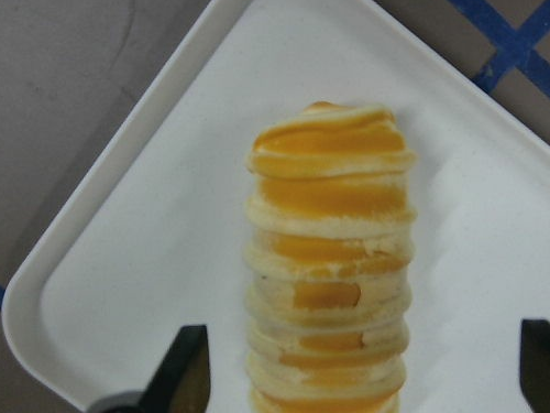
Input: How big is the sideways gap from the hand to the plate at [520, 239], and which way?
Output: 2.9 inches to the right
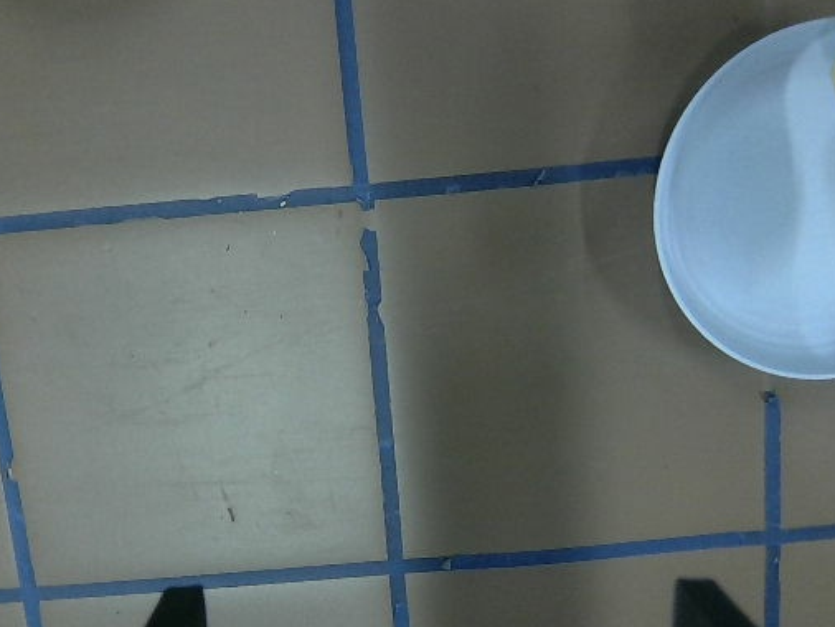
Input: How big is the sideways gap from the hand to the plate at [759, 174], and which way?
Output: 8.3 inches to the right
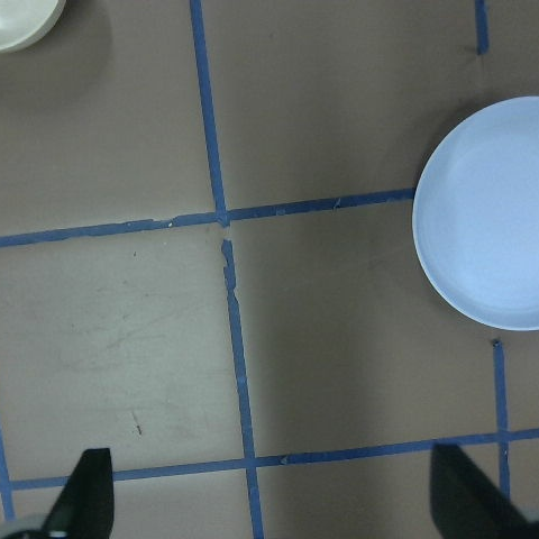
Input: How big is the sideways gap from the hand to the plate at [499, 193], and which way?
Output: 9.0 inches to the right
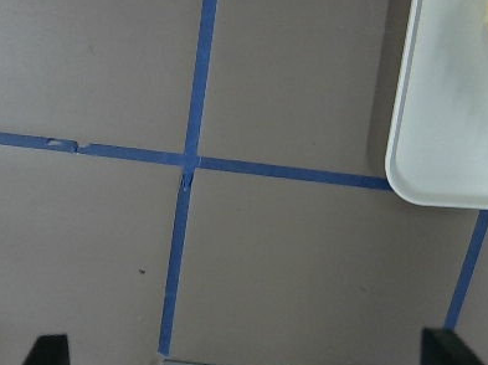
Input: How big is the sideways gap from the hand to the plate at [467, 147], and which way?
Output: 7.5 inches to the right
